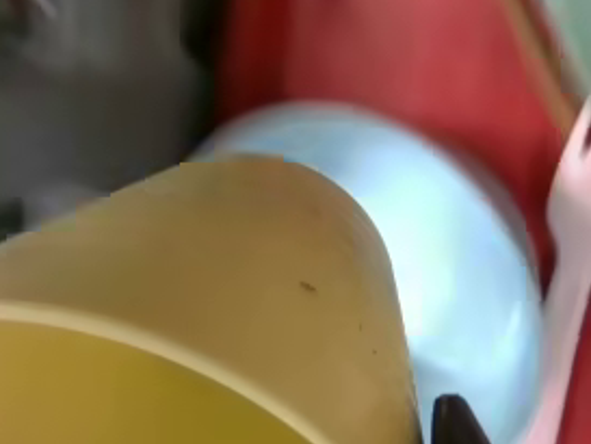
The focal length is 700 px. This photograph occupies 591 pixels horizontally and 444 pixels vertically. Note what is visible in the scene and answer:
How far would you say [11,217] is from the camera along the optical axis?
0.209 meters

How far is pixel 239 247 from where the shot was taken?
0.280 feet

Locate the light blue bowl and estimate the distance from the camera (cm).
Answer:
(455, 280), 18.4 cm

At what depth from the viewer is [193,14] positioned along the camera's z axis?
0.231 m

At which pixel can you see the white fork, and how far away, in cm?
[587, 211], 19.1 cm

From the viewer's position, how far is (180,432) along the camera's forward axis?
13.1cm

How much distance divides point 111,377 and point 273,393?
0.235 ft

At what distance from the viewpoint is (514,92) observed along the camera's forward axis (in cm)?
20.3

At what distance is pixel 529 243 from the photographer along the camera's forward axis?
21.1 cm

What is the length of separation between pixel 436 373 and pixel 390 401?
0.114m

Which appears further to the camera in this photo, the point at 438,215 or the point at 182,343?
the point at 438,215

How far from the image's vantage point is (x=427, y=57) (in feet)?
0.704

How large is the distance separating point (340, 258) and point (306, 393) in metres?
0.035

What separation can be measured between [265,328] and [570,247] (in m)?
0.153

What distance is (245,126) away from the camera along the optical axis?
20.4 centimetres

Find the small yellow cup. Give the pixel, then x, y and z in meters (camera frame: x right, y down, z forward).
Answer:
(98, 388), at (-0.032, 0.028, 0.127)

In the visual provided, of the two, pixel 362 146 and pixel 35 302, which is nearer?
pixel 35 302

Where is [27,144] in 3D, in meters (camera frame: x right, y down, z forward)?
(-0.071, -0.022, 0.204)

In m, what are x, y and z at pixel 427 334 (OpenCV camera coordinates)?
(0.036, 0.030, 0.189)

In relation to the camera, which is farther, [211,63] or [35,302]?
[211,63]
